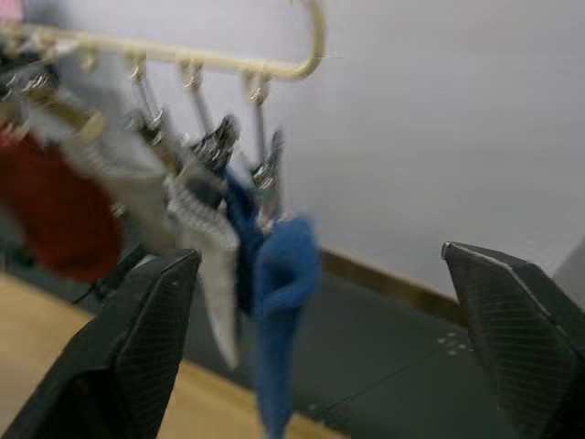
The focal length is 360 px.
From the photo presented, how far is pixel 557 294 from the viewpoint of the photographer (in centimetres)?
7.0

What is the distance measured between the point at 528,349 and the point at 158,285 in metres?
0.074

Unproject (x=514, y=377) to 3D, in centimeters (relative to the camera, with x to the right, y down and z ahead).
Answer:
(4.4, 3.1, 7.1)

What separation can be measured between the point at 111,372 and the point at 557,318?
3.04 inches

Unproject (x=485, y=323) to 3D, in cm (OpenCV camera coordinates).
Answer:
(4.4, 2.3, 8.2)

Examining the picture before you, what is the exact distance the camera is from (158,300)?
75 millimetres

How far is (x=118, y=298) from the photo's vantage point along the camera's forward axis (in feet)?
0.239

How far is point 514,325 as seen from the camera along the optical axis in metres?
0.072

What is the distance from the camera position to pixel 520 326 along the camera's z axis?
0.070 meters

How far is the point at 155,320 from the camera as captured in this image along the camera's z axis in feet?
0.236

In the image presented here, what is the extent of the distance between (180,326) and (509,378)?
7.2 centimetres

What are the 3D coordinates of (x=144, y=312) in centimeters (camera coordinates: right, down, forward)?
(-2.8, 1.7, 6.9)

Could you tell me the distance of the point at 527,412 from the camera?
0.067m

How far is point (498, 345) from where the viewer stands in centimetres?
7.6

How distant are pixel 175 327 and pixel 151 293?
13 millimetres

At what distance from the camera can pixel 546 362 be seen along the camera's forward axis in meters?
0.064
